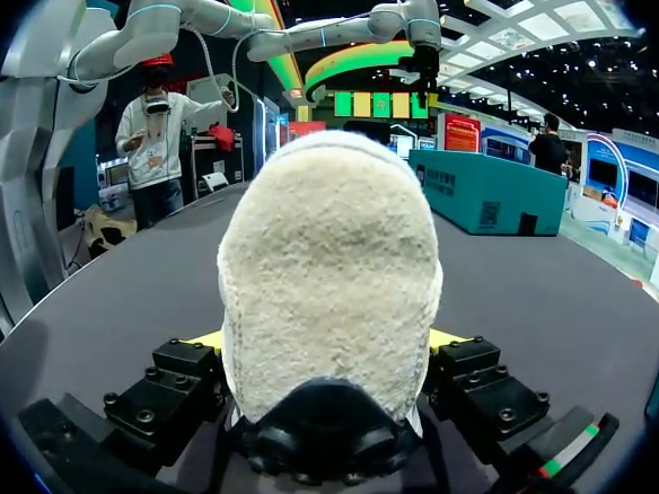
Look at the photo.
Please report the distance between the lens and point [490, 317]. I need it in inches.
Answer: That's 6.5 inches.
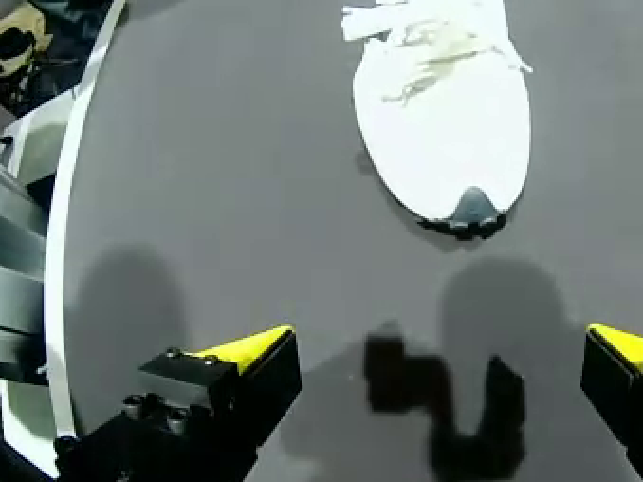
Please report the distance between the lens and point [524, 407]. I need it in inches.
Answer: That's 7.7 inches.
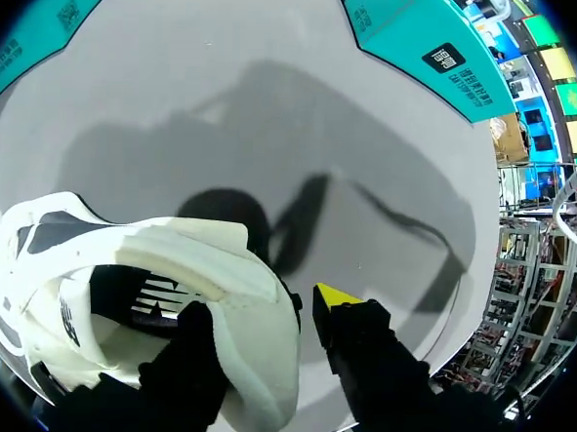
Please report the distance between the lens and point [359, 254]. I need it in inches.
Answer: That's 7.4 inches.
